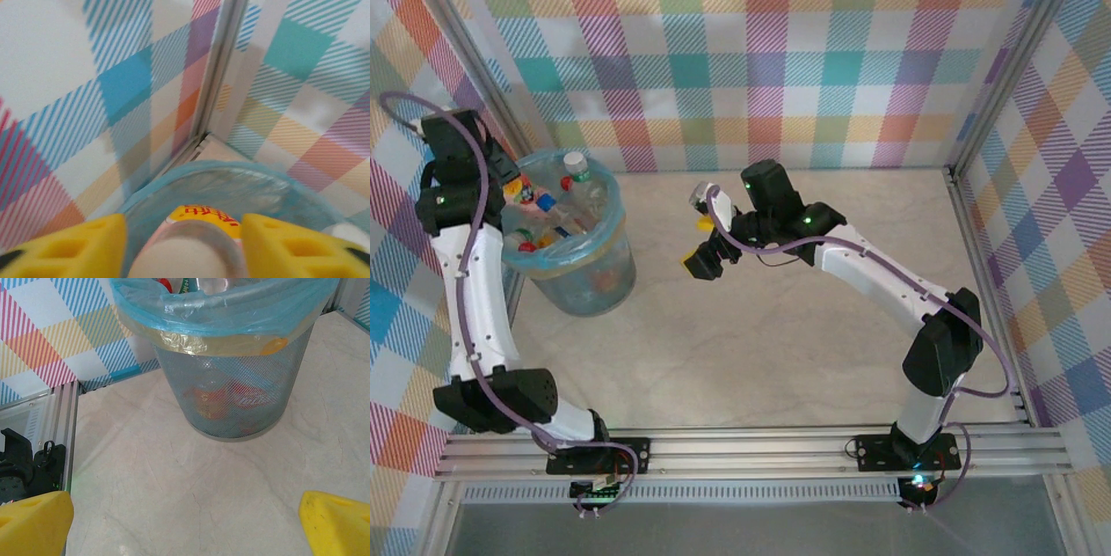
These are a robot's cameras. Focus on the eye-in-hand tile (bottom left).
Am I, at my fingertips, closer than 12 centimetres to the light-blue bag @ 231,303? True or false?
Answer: false
